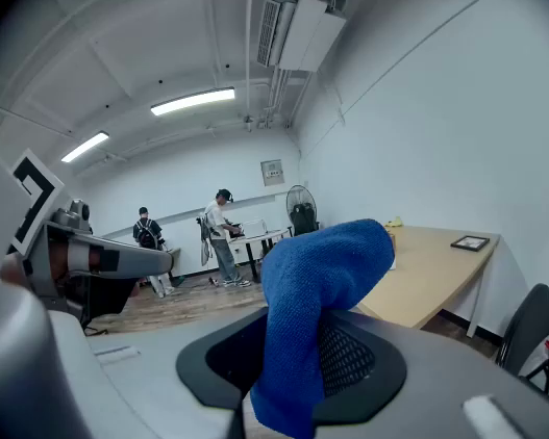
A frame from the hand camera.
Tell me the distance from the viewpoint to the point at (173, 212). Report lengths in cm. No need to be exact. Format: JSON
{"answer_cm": 339}
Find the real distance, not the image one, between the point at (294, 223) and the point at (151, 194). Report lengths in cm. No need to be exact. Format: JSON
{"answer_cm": 336}
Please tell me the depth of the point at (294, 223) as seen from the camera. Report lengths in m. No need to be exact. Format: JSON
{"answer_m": 3.01}
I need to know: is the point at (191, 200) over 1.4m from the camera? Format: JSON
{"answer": true}
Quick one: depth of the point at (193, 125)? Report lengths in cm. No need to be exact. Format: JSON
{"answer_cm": 304}
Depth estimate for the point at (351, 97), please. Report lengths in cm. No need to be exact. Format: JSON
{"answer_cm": 147}
